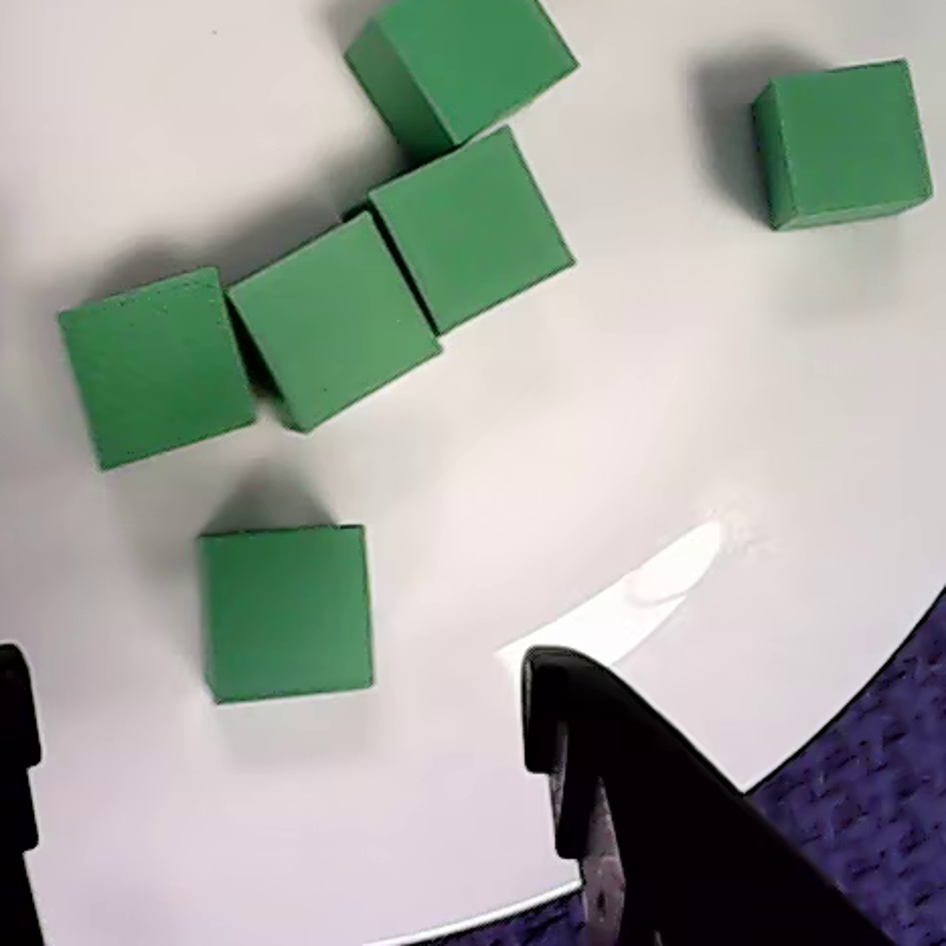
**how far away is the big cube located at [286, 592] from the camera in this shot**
The camera is separated from the big cube located at [286, 592] by 15.4 cm.

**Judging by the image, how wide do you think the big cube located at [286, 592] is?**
Edge to edge, the big cube located at [286, 592] spans 2.3 cm.

